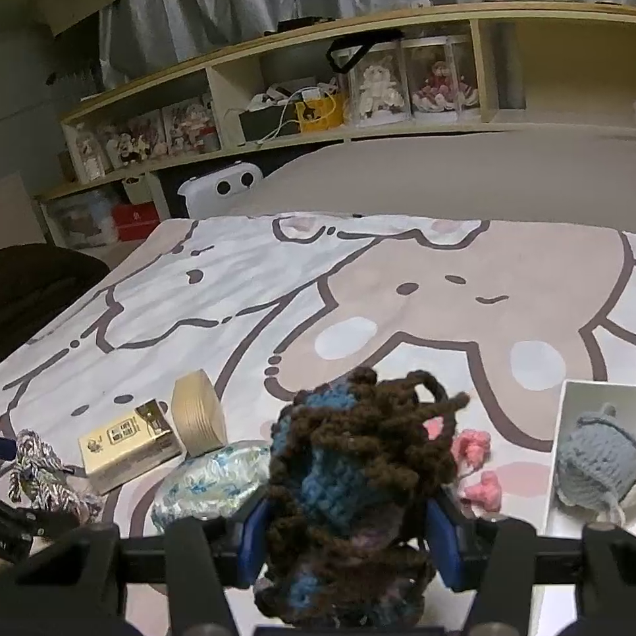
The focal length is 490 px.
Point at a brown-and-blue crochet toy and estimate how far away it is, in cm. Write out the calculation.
Position in the image: (356, 466)
Edges: (269, 489), (425, 505)
Span in pixels = √((425 - 269)² + (505 - 489)²) = 157 px
Physical span ≈ 4.0 cm
Distance from the camera = focal length · physical span / span in pixels = 490 · 4.0 / 157 = 12.5 cm
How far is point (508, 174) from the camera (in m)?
0.764
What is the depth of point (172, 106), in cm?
133.8
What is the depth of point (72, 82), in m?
1.978
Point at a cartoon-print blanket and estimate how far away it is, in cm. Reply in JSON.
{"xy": [506, 309], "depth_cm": 43.4}
